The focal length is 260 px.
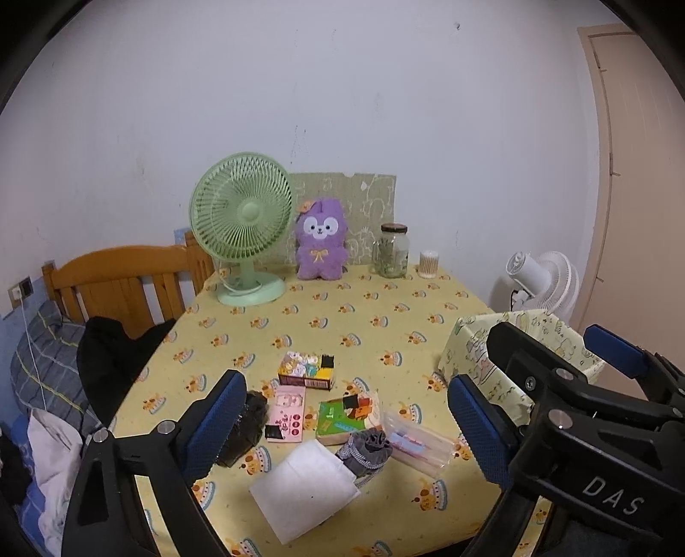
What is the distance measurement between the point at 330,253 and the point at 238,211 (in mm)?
292

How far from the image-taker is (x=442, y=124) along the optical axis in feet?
2.106

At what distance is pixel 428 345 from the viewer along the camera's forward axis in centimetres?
43.9

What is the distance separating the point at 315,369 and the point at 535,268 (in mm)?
771

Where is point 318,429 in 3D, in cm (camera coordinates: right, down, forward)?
(-2.9, 13.9, 25.7)

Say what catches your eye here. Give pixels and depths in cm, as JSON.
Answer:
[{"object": "white folded cloth", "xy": [306, 489], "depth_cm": 18.1}, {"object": "purple plush toy", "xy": [321, 244], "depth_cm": 66.8}, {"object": "green desk fan", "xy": [240, 223], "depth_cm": 44.2}, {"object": "grey rolled sock", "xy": [366, 448], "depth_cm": 20.5}, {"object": "green packet", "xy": [346, 413], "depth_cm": 26.9}, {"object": "small printed box", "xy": [306, 375], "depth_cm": 33.6}]

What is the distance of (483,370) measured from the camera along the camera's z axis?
0.830 feet

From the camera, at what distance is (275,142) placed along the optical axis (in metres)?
0.624

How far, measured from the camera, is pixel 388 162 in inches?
27.09

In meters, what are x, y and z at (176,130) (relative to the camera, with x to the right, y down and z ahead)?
(-0.505, -0.503, 0.543)

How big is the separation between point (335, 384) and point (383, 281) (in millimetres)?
392

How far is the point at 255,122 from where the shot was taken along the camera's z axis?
23.08 inches

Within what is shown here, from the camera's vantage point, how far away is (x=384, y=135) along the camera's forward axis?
0.651 meters

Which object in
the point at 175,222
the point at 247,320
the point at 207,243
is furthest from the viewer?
the point at 175,222

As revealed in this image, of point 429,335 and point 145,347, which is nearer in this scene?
point 429,335

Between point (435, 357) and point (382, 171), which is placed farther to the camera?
point (382, 171)

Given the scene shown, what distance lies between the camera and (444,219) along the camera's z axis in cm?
78.0

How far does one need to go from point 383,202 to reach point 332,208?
0.160 meters
